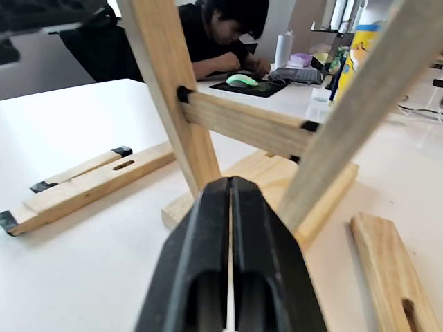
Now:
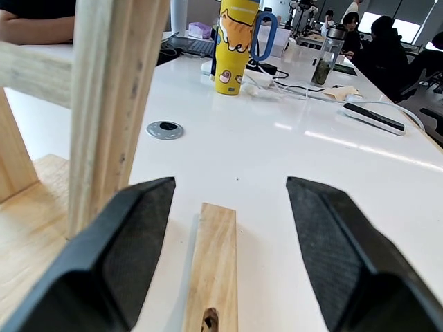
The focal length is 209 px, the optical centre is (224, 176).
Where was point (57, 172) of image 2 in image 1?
hidden
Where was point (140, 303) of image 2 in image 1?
on the gripper
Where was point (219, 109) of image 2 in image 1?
hidden
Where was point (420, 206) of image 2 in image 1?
out of view
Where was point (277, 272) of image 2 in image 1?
out of view
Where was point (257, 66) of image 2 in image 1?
hidden
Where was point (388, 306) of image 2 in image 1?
on the gripper
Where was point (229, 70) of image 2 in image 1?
hidden
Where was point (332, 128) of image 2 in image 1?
out of view
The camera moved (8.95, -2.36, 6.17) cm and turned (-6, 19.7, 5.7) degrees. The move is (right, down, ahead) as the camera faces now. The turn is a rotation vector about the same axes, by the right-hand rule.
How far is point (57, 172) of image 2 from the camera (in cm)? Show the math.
Same point in image 1: hidden, so can't triangulate
Depth by eye: about 20.2 cm
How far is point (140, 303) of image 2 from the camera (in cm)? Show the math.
Same point in image 1: it moves with the camera, so can't triangulate
Depth by eye: about 7.0 cm
